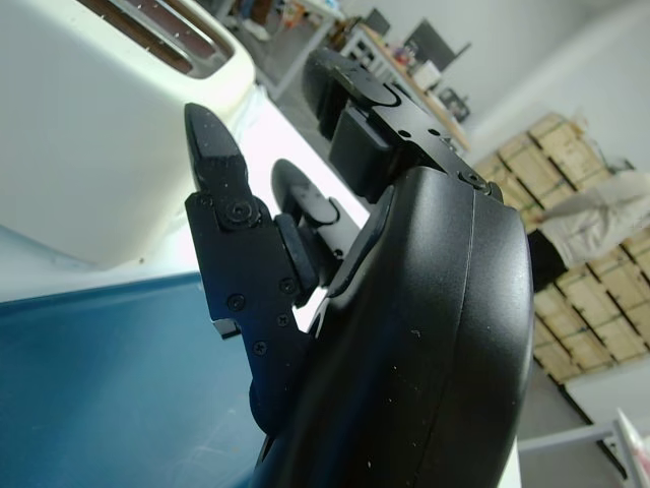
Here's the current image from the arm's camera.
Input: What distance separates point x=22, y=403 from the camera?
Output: 0.164 m
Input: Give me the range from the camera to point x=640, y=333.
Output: 2.522 m
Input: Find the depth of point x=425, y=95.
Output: 2.718 m
